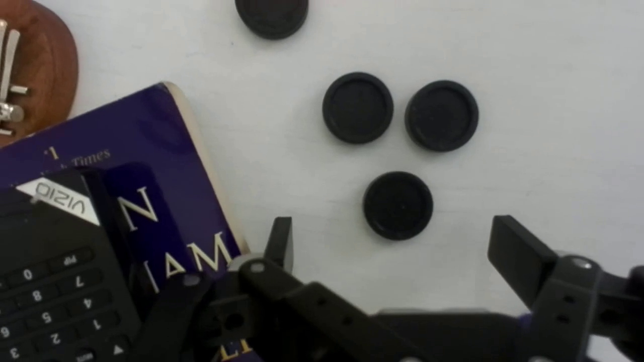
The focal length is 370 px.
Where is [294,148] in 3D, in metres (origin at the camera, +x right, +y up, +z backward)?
(-0.014, 0.016, -0.167)

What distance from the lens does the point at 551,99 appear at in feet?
0.547

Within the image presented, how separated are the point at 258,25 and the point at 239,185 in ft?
0.230

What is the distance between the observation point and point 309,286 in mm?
97

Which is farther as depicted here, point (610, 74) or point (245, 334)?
point (610, 74)

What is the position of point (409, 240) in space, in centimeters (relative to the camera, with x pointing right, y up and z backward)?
(3.9, -2.7, -17.1)

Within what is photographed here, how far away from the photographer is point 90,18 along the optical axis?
161 mm

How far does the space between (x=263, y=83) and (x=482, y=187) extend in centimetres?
11.0

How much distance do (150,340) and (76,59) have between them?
0.135 meters

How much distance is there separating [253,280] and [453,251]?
0.103m

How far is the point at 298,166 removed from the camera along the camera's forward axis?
0.168 metres

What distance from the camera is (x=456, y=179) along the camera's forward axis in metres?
0.169

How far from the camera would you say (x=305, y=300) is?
0.300 ft

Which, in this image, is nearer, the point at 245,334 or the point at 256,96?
the point at 245,334

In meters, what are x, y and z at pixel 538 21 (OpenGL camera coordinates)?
(0.095, 0.072, -0.164)

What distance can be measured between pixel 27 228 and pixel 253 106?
92 millimetres

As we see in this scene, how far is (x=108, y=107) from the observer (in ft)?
0.446

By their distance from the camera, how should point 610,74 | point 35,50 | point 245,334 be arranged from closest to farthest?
point 245,334, point 35,50, point 610,74

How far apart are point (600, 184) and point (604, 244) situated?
28 mm

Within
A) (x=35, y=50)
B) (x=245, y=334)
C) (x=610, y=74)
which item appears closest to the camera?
(x=245, y=334)

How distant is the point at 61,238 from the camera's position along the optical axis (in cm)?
11.5

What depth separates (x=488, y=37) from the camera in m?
0.164

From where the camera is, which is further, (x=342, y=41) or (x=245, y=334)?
(x=342, y=41)
